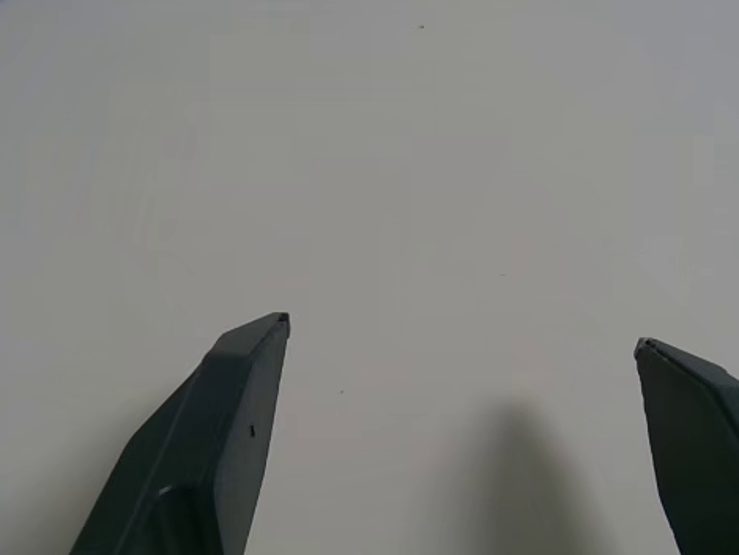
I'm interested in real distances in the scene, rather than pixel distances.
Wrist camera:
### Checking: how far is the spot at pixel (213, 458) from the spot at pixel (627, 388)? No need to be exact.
about 0.12 meters

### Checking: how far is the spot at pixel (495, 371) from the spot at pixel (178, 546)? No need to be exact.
about 0.11 meters

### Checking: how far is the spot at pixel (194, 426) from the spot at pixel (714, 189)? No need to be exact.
about 0.19 meters

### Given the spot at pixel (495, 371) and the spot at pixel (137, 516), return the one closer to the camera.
the spot at pixel (137, 516)

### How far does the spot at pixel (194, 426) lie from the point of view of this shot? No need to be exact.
about 0.09 meters

